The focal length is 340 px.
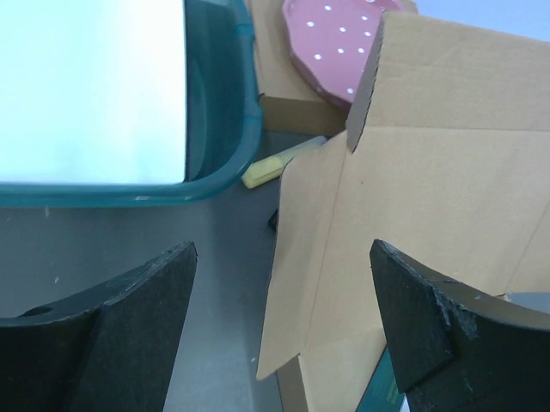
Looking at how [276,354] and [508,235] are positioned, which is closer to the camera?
[276,354]

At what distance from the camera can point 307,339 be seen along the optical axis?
25.7 centimetres

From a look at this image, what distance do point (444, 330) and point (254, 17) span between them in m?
0.365

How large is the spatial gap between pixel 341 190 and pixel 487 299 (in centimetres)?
12.7

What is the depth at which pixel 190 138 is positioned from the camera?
0.349 metres

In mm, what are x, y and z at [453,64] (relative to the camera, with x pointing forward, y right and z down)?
(191, 100, -81)

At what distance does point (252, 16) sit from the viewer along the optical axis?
1.166 ft

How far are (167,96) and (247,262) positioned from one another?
173 mm

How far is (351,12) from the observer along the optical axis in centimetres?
40.0

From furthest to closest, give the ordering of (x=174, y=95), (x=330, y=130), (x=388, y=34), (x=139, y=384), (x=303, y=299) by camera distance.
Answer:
1. (x=330, y=130)
2. (x=174, y=95)
3. (x=303, y=299)
4. (x=388, y=34)
5. (x=139, y=384)

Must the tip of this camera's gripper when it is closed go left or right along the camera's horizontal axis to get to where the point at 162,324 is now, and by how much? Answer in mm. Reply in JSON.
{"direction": "left", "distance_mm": 40}

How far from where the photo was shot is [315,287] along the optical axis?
0.234 metres

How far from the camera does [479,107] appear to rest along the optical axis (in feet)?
0.712

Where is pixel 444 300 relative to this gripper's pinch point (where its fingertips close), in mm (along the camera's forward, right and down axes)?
(-67, 40, 4)

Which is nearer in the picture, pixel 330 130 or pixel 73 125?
pixel 73 125

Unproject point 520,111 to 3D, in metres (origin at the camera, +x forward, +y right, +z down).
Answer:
(0.231, 0.168, -0.067)

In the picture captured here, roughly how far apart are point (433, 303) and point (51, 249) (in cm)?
30.0

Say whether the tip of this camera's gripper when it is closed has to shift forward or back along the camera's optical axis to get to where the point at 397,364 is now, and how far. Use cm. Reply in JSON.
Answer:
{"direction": "back", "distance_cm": 3.5}

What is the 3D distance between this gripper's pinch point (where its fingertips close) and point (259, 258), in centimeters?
19.7

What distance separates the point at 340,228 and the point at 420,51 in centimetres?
11.2

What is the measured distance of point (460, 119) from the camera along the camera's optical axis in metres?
0.217

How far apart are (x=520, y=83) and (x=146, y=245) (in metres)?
0.315

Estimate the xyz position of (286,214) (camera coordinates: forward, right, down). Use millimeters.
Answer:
(184, 4, 4)

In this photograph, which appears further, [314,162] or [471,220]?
[471,220]

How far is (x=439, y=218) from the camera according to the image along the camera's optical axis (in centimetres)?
26.0

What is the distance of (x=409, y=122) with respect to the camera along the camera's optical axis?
20.3 centimetres

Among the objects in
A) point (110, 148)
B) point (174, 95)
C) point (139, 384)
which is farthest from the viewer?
point (174, 95)
